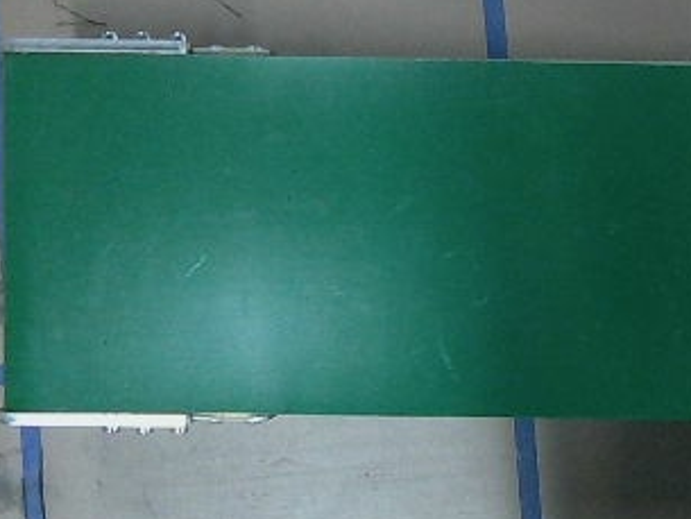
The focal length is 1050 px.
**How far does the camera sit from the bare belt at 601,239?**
about 43.4cm

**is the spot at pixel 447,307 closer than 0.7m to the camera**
yep

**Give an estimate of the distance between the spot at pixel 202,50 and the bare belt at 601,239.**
about 18.5cm

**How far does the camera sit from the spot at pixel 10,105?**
about 46.2cm

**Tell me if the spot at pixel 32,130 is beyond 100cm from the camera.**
nope

